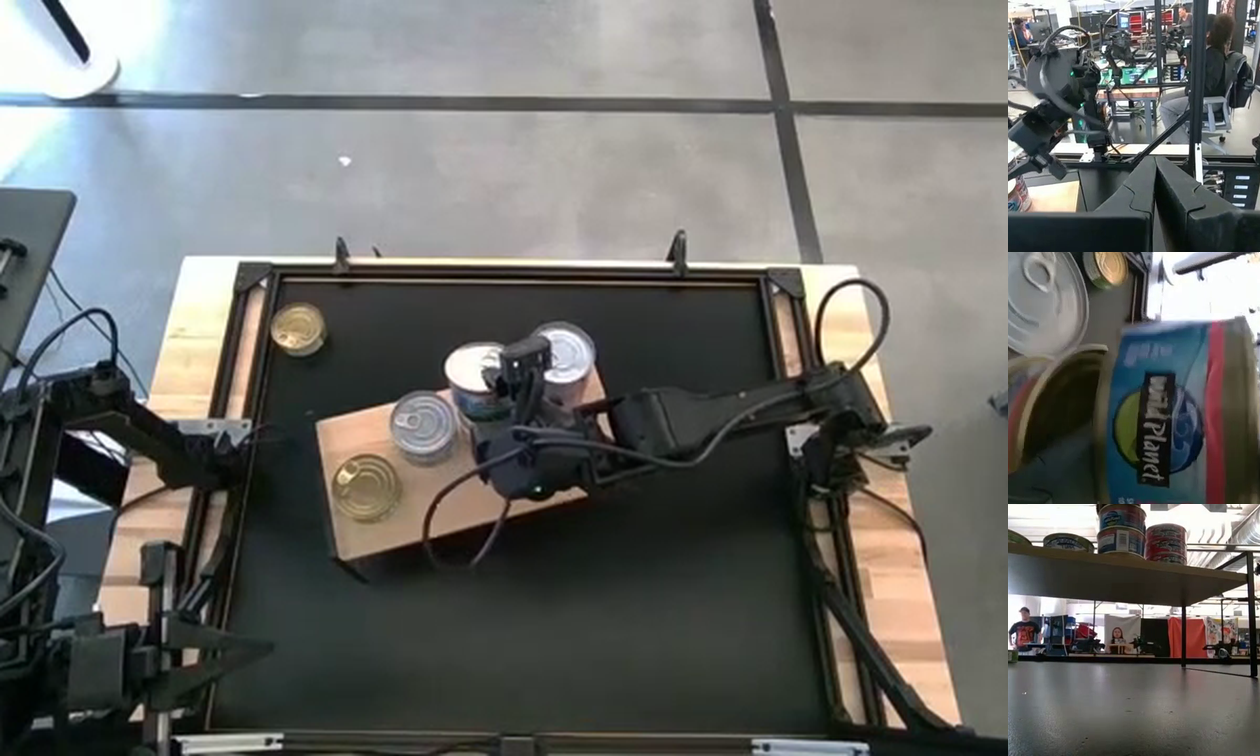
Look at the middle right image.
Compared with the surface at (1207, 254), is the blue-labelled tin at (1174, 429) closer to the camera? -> yes
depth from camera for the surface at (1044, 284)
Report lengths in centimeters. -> It's 19.3cm away.
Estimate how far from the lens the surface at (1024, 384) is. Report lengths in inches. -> Approximately 4.7in.
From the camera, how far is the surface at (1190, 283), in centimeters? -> Around 305.0cm.
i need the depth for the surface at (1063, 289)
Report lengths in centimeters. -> Around 20.5cm.
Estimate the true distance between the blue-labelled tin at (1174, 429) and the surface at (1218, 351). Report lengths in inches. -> Just about 0.9in.
